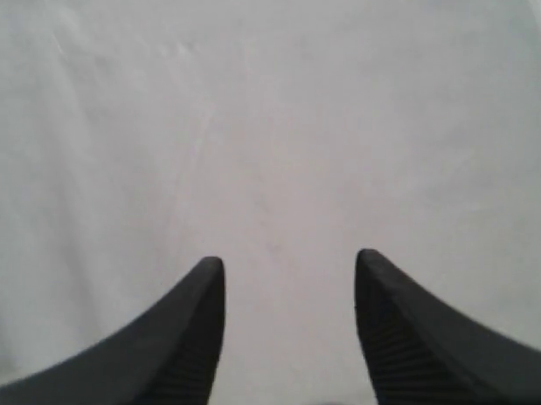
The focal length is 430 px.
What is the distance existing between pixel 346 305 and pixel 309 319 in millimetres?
64

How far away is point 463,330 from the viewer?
7.5 centimetres

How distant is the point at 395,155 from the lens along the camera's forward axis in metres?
0.706

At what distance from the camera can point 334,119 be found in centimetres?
71.7

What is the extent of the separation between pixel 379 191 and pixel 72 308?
1.834ft

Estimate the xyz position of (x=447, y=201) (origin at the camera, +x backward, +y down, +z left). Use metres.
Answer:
(-0.694, -0.002, -0.283)

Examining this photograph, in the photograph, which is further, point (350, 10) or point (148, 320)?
point (350, 10)

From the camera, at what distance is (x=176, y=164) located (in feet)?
2.444

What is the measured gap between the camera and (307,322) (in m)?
0.710

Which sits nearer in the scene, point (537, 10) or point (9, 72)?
point (537, 10)

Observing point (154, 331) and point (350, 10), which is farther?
point (350, 10)

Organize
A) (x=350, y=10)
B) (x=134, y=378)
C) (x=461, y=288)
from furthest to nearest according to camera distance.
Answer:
1. (x=350, y=10)
2. (x=461, y=288)
3. (x=134, y=378)

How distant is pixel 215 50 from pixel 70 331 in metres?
0.549

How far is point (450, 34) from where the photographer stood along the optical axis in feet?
2.366

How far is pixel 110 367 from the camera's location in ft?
0.213

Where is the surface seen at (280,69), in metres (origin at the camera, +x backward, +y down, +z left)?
(-0.735, -0.230, -0.017)

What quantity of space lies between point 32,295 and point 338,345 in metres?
0.528

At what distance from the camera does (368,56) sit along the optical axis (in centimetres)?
72.7

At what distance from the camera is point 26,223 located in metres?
0.772

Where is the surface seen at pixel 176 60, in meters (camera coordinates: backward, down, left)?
(-0.760, -0.253, 0.166)

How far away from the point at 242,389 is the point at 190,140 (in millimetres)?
424

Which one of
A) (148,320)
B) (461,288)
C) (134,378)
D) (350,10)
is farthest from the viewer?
(350,10)

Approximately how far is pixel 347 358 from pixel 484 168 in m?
0.377
